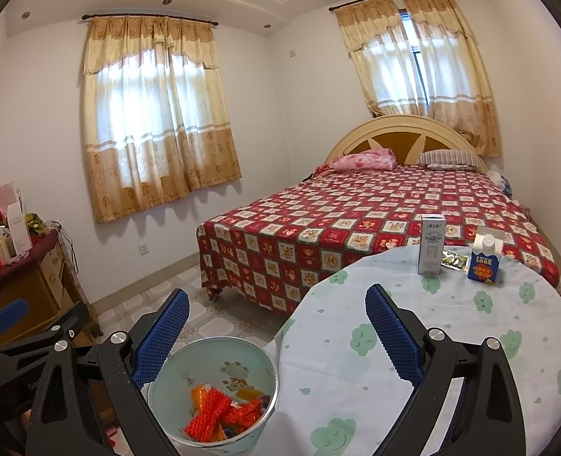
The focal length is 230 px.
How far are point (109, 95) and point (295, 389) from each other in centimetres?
217.4

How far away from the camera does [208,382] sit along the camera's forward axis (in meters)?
0.386

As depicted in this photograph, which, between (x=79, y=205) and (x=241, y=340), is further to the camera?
(x=79, y=205)

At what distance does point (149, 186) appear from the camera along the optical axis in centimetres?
169.9

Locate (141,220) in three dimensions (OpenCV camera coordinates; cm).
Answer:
(-117.6, -5.9, 172.2)

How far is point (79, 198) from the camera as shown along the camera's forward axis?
1285 millimetres

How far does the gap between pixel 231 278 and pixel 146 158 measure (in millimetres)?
1244

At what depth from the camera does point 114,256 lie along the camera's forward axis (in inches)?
60.89

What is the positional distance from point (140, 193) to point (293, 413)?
1.873 m

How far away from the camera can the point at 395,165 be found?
2072mm

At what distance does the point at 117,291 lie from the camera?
61.98 inches

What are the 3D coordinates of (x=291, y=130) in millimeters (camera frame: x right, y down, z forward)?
(155, -1312, 2954)

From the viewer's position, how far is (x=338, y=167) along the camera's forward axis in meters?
2.210

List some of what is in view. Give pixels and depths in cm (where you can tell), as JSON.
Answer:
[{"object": "red checked cover", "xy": [353, 219], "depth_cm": 85.0}, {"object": "round table", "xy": [466, 339]}, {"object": "pale green bin", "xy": [202, 358], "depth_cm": 37.9}, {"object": "white carton", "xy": [432, 245], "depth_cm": 41.7}, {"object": "blue carton", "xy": [484, 256]}, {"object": "flat foil packet", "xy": [455, 259], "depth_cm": 42.4}]

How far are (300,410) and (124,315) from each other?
1767 millimetres

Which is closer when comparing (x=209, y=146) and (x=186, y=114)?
(x=186, y=114)

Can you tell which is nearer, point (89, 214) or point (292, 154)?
point (89, 214)

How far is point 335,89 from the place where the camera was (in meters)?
2.391
